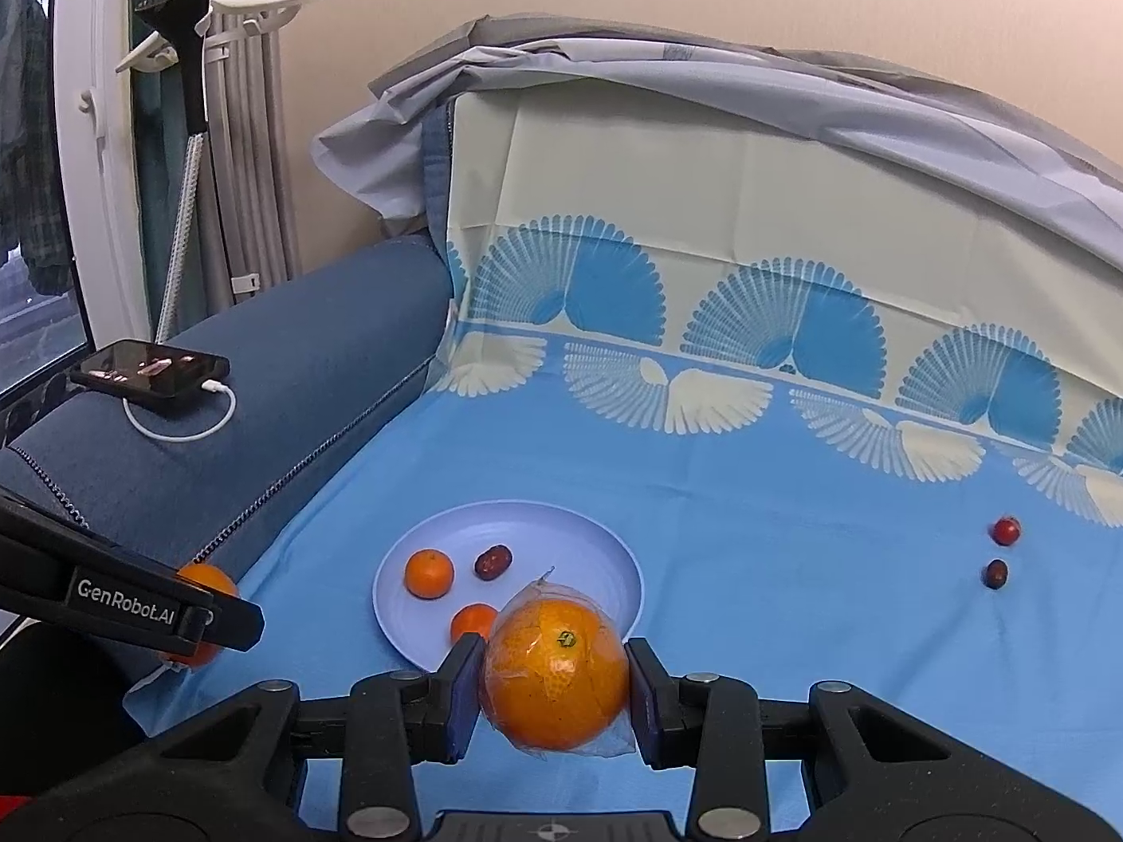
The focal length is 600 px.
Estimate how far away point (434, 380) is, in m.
0.774
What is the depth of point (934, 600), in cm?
45.0
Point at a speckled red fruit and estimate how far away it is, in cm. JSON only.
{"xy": [1005, 531], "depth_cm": 49.8}
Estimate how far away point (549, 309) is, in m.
0.783
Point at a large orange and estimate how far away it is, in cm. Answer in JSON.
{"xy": [553, 682], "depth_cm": 11.7}
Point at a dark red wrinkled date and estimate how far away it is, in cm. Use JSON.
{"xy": [491, 564], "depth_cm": 46.9}
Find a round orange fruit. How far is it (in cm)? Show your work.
Position in the image: (429, 571)
Endpoints: (429, 548), (429, 599)
Span in the image = 599 - 548 = 51 px
Real span ≈ 3.9 cm
Distance from the camera = focal length · real span / span in the image = 600 · 3.9 / 51 = 45.9 cm
